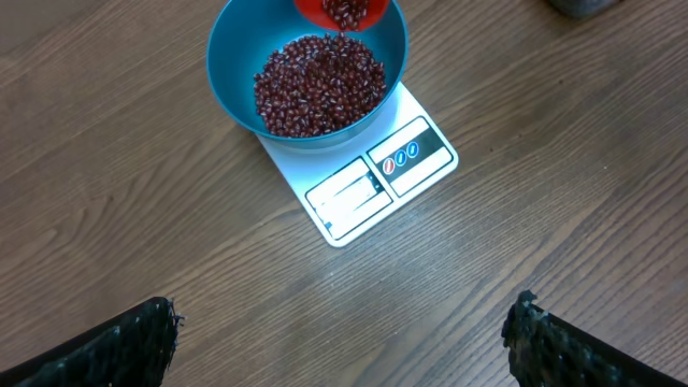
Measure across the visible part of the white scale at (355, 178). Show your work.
Actual size: about 15.4 cm
Edge pixels: (295, 195), (424, 110)
Size in the image = sqrt((424 - 295)^2 + (195 - 110)^2) = 154 px
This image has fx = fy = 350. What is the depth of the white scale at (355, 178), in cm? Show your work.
Depth = focal length * actual size / size in the image = 350 * 15.4 / 154 = 35.0 cm
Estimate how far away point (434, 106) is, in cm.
37.3
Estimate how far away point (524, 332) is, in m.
0.091
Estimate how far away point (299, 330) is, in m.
0.331
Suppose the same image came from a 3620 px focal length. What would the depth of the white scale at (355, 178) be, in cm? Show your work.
Depth = focal length * actual size / size in the image = 3620 * 15.4 / 154 = 362.0 cm
